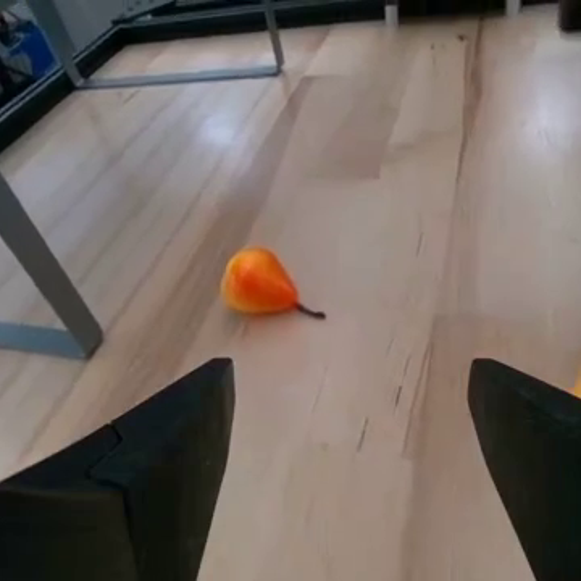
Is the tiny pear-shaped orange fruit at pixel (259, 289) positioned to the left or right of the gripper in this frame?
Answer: left
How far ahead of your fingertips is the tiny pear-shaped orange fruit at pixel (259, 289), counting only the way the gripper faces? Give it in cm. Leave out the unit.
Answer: 13
